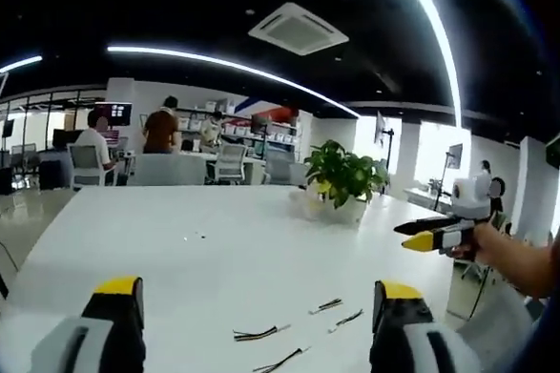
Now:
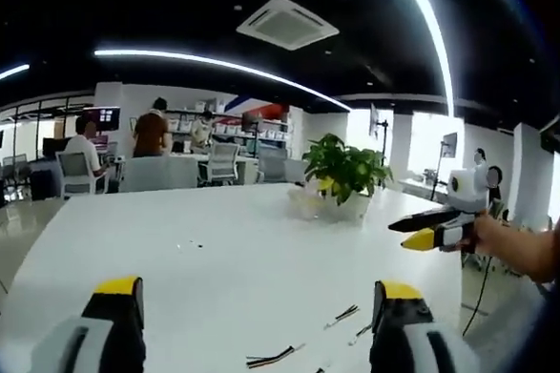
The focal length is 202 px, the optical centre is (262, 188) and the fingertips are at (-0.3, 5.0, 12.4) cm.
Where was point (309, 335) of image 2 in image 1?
[293, 319]
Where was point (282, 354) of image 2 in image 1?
[267, 332]
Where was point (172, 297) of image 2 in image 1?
[173, 280]
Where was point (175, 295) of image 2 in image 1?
[176, 279]
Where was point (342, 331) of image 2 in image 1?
[323, 319]
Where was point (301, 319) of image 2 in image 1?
[288, 304]
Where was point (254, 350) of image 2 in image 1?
[241, 327]
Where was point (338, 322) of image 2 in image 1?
[320, 311]
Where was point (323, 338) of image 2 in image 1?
[305, 323]
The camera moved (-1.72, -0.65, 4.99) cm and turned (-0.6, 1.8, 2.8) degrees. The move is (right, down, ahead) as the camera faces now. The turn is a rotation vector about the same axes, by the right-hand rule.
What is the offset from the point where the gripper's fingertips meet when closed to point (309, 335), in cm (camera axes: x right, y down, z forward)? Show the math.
In image 1: (293, 319)
Lens distortion: too large to triangulate
Estimated depth ≈ 23.7 cm
Right of the camera ≈ 7.2 cm
Down from the camera ≈ 22.0 cm
Offset = (right, down, depth) − fingertips = (7.2, 22.0, 23.7) − (-0.3, 5.0, 12.4) = (7.5, 17.0, 11.3) cm
Between the fingers? no
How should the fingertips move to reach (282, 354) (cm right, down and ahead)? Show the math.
In image 1: (267, 332)
Lens distortion: too large to triangulate
Estimated depth ≈ 20.3 cm
Right of the camera ≈ 2.8 cm
Down from the camera ≈ 22.3 cm
Offset = (right, down, depth) − fingertips = (2.8, 22.3, 20.3) − (-0.3, 5.0, 12.4) = (3.1, 17.3, 7.9) cm
Between the fingers? no
